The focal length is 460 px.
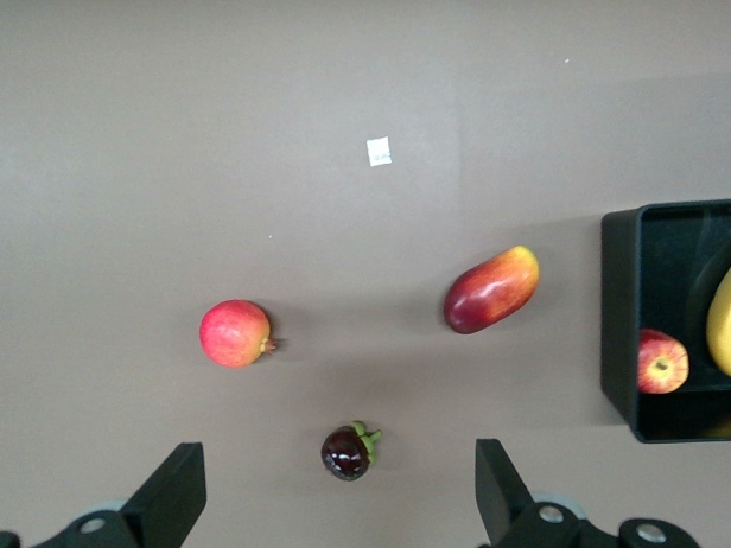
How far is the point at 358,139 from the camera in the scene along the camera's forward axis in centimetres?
53.7

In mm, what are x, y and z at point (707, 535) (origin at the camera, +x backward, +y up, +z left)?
(-573, -333, -436)

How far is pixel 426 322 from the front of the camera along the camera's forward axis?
560mm

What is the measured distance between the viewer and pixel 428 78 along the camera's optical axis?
0.52 meters

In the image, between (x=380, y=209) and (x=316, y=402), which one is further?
(x=316, y=402)

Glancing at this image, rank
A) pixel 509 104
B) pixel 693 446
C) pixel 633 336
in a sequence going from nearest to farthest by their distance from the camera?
pixel 633 336 < pixel 509 104 < pixel 693 446

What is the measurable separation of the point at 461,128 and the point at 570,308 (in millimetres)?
251

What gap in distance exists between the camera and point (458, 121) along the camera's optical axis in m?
0.53

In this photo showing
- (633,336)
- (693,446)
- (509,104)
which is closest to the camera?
(633,336)

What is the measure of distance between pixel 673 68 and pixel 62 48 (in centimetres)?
70.3

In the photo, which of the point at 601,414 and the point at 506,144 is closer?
the point at 506,144

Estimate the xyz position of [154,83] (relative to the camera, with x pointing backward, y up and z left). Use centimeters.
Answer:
(-54.6, 22.6, 24.9)

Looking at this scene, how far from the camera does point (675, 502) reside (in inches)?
22.48

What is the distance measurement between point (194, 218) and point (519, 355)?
1.416ft

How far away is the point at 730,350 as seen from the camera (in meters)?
0.52

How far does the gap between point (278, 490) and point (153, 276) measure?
1.059 feet

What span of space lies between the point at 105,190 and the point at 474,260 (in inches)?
18.08

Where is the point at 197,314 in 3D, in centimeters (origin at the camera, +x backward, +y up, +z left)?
(-58.2, -5.2, 21.2)

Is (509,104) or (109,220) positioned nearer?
(509,104)

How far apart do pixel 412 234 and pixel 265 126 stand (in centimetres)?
21.5

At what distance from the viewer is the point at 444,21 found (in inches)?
20.19

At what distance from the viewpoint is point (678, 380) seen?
0.49m

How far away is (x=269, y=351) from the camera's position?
0.58 m
